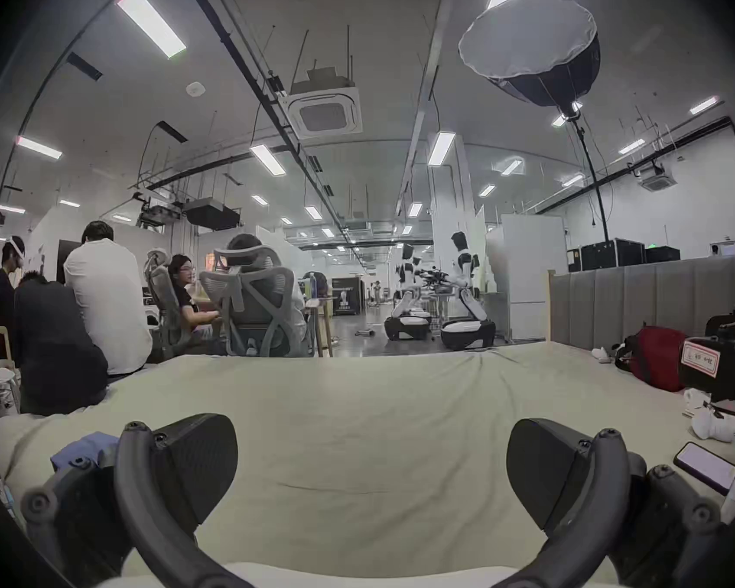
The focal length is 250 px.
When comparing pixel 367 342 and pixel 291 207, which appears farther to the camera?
pixel 291 207

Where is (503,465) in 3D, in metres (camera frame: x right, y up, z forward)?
(0.214, -0.269, 0.287)

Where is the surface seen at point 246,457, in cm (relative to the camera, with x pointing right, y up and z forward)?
(-21.6, -28.6, 33.9)

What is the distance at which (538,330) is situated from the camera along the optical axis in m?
2.792

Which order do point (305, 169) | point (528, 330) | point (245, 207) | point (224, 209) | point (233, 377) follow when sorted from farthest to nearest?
point (245, 207), point (224, 209), point (305, 169), point (528, 330), point (233, 377)

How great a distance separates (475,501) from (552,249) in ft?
11.753

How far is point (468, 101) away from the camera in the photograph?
12.975 feet

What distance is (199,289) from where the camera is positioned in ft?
6.707

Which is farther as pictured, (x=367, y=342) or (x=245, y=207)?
(x=245, y=207)

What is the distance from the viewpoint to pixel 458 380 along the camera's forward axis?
0.709m

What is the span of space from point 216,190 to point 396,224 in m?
5.669

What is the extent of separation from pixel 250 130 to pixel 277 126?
2.006 metres

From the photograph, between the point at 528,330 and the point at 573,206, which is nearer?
the point at 528,330

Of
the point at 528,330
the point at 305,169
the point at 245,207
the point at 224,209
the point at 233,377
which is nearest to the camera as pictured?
the point at 233,377

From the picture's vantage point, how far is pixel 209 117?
3.845m

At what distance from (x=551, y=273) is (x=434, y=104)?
5.099 metres

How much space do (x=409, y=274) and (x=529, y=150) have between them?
5.742 metres

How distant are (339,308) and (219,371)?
6.623 meters

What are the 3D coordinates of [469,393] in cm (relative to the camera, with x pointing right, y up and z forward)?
(27.3, -26.7, 59.0)

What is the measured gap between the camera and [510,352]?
0.952m

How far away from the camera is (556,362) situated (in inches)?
28.31

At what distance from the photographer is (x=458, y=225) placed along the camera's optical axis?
229.71 inches

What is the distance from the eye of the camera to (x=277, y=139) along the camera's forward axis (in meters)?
4.551
